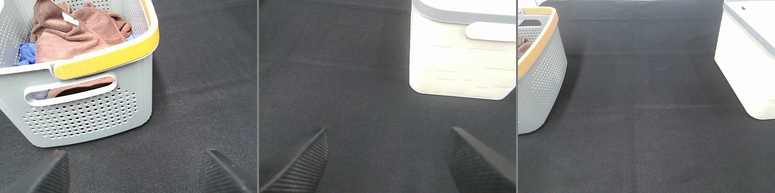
> How should the TCP move, along its own three axes, to reach the towel at (69, 30)?
(a) right by 124 millimeters, up by 40 millimeters and forward by 406 millimeters (b) left by 124 millimeters, up by 40 millimeters and forward by 406 millimeters (c) right by 124 millimeters, down by 40 millimeters and forward by 406 millimeters (d) left by 124 millimeters, down by 40 millimeters and forward by 406 millimeters
b
> How far must the end effector move forward until its tips are level with the blue cloth at (26, 52)?
(a) 1287 millimeters (b) 709 millimeters (c) 390 millimeters (d) 2339 millimeters
c
> How far does the hand have to reach forward to get level with the grey basket at (101, 103)?
(a) 232 millimeters (b) 136 millimeters (c) 80 millimeters
a
> gripper has to go right for the grey basket at (101, 103)?
(a) Yes (b) No
b
> How far left or right of the fingertips is the blue cloth at (26, 52)?
(a) right by 210 millimeters (b) left by 210 millimeters
b
